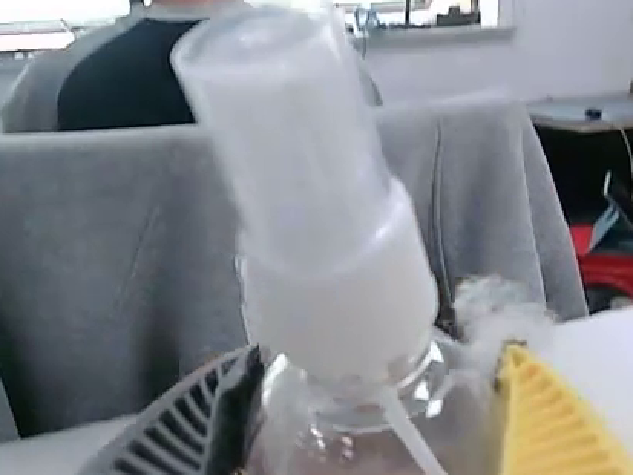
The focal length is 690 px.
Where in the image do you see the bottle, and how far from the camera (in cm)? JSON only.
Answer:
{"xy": [331, 253], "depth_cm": 9.6}

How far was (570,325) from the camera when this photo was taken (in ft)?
1.772

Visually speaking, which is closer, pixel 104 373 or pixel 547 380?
pixel 547 380

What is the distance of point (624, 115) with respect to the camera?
1844 mm

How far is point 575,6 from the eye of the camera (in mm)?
2452

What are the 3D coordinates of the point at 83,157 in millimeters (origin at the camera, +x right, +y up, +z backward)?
(-154, 53, -461)

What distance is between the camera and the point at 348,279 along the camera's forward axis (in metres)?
0.098

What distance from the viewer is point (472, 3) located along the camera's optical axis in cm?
246.4

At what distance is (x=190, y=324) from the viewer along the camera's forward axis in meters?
0.496

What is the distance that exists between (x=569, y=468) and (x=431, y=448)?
0.023m

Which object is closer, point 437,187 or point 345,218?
point 345,218

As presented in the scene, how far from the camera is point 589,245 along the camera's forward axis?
1574mm

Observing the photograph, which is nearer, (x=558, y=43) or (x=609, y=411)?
(x=609, y=411)

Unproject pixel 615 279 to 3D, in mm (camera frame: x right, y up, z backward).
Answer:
(672, -95, -1544)

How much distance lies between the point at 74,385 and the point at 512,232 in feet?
1.159

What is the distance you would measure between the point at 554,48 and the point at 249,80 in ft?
8.622

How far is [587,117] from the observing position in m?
1.885

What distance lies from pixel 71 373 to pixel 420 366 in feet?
1.467
